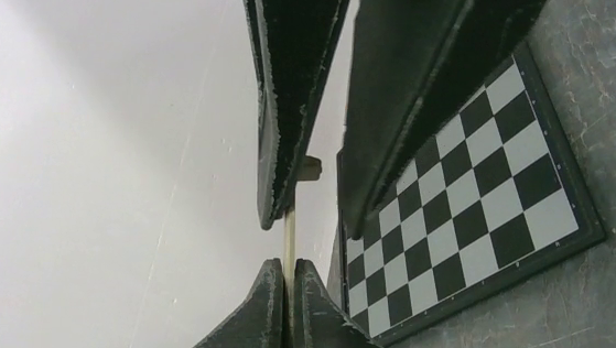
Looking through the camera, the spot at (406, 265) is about 48.4 cm away.
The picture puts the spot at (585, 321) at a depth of 32.1 cm.
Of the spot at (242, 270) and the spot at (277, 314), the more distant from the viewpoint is the spot at (242, 270).
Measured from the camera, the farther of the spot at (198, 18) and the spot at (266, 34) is the spot at (198, 18).
